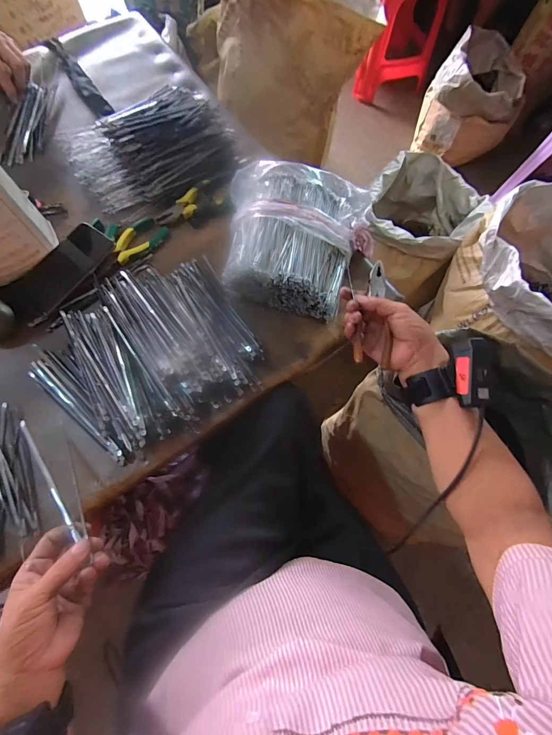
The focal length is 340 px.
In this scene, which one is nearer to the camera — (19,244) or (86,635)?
(19,244)

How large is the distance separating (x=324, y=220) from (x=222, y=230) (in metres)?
0.180

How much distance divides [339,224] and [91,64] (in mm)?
645

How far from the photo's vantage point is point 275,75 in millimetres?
884

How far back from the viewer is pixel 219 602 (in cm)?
37.3

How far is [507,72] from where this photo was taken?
1.320 m

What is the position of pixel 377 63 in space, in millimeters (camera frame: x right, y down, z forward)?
(453, -1363, 1511)

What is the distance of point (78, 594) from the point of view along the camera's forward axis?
32.8 centimetres

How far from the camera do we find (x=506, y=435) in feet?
2.290

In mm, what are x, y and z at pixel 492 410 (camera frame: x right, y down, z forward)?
(464, 93, 722)

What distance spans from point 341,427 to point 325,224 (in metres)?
0.435

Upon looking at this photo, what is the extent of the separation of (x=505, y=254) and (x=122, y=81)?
32.31 inches

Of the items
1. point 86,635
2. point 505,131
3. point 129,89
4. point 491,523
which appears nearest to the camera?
point 491,523

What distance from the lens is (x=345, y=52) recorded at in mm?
795

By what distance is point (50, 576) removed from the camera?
0.302 m

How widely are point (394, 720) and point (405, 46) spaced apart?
2.435 meters

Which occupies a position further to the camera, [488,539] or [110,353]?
[110,353]

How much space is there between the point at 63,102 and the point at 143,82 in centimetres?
16.1

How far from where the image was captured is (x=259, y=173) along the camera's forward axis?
0.495 m

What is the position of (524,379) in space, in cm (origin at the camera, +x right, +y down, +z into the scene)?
(45.9, 2.2, 62.3)

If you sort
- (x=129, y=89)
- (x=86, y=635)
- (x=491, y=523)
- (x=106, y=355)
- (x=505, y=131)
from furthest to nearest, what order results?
(x=505, y=131) → (x=86, y=635) → (x=129, y=89) → (x=106, y=355) → (x=491, y=523)

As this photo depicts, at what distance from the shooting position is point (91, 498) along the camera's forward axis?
1.391ft

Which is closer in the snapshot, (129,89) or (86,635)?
(129,89)
